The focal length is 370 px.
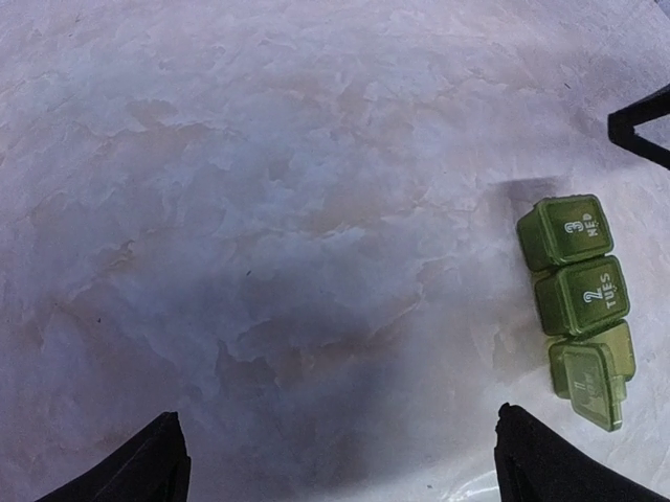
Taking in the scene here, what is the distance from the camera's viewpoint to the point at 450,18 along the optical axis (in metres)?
0.199

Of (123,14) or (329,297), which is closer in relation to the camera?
(329,297)

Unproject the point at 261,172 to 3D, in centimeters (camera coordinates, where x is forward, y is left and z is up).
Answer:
(15.1, 3.1, 3.3)

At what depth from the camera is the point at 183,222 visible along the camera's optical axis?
14.0 cm

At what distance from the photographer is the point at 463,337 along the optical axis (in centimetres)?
14.1

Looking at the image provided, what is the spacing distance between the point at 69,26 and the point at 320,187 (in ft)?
0.685

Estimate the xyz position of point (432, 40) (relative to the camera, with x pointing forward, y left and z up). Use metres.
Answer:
(0.189, -0.057, 0.125)

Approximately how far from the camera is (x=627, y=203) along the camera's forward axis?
17.6cm

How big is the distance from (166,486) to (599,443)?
187 millimetres

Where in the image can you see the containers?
(581,303)

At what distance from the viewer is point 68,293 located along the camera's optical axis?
12.6 centimetres

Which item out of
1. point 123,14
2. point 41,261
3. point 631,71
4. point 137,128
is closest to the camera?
point 41,261

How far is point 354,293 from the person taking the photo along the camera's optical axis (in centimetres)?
14.1

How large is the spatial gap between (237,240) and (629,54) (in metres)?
0.374

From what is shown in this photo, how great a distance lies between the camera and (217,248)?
0.139 m

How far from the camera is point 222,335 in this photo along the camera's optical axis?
0.130 meters

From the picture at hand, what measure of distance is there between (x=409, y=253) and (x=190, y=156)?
10.2 centimetres
